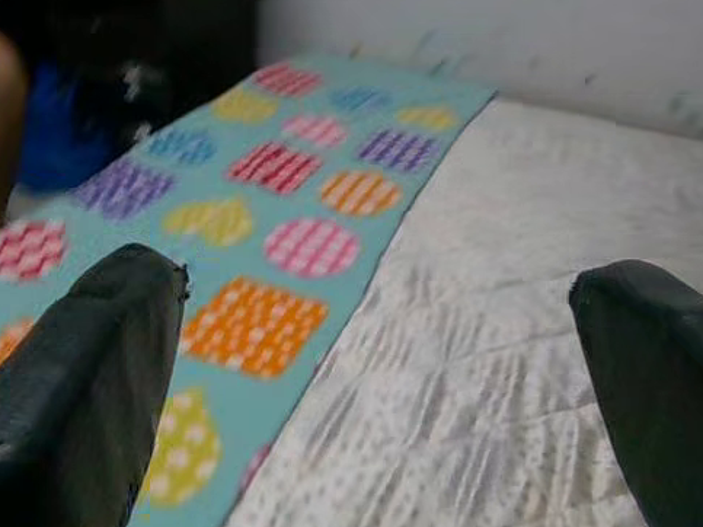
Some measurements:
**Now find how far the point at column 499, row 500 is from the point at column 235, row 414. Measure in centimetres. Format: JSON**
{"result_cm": 24.9}

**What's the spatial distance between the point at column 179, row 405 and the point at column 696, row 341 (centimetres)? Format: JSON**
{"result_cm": 55.1}

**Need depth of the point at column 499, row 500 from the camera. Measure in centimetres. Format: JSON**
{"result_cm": 51.6}

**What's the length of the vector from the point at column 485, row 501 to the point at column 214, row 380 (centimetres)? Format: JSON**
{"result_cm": 27.8}

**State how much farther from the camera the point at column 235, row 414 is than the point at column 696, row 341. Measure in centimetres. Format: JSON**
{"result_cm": 49.2}

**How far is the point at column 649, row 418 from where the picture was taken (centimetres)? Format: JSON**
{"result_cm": 8.4}

